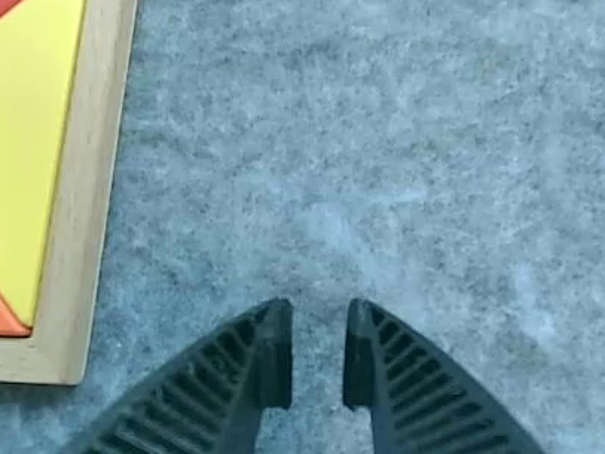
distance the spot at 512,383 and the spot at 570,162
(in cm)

Around 5 cm.

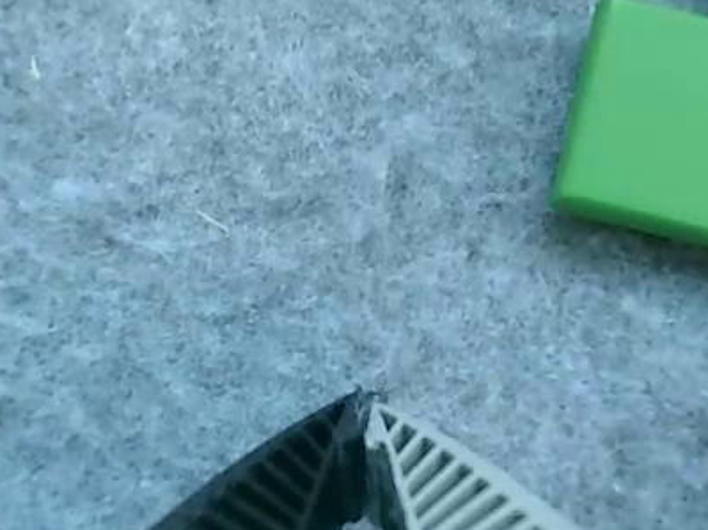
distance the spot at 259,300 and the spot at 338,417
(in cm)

Around 3 cm.

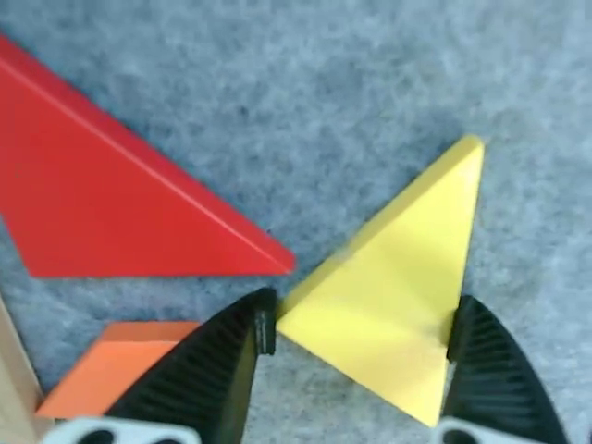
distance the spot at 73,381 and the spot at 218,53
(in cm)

Around 10 cm.

